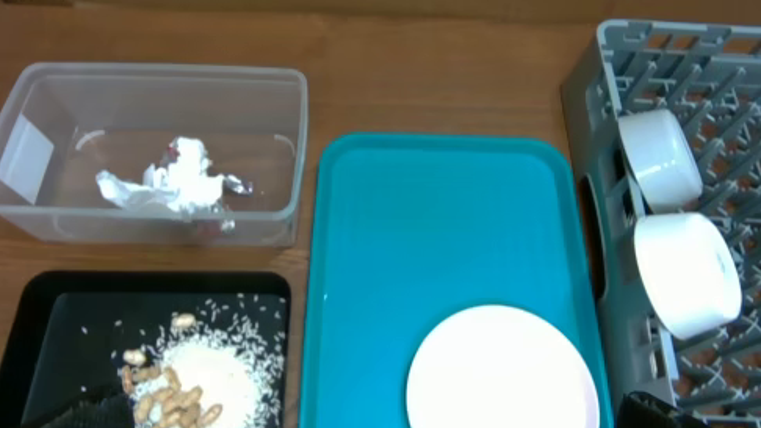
Please estimate how far the cup located at (688, 270) lies ahead of the gripper tips along its pointing axis. [m] A rough figure will do. Reply in plain English.
About 0.29 m along the axis.
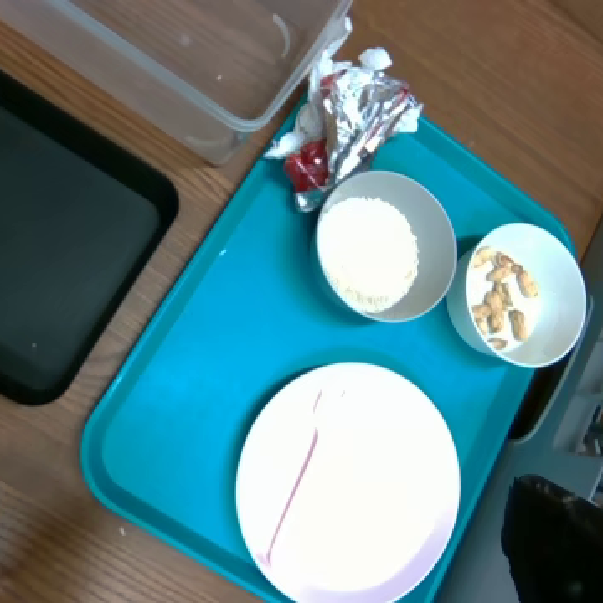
Please estimate how far the teal tray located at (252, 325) lies ahead of the gripper tips along its pointing axis. [m] A rough figure will do. Reply in plain English.
About 0.31 m along the axis.
